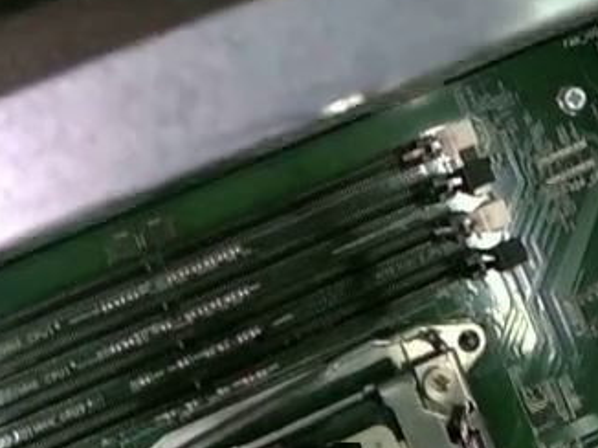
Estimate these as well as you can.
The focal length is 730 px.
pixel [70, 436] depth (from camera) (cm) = 18
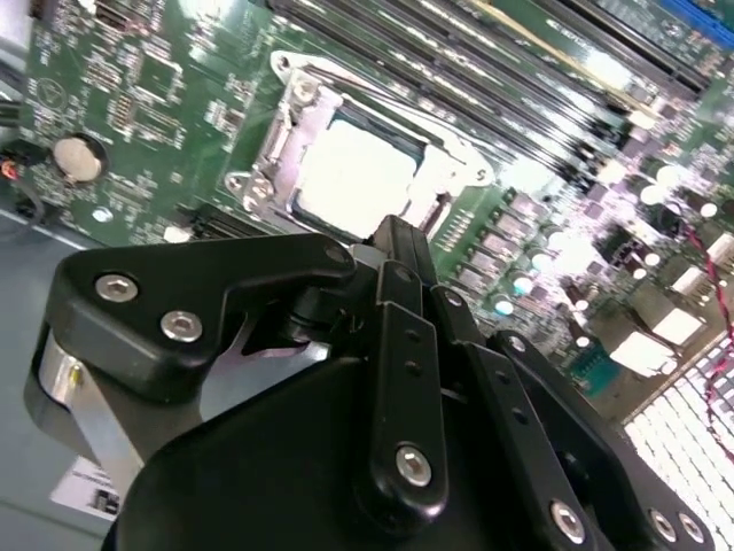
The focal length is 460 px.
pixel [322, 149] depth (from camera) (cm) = 19
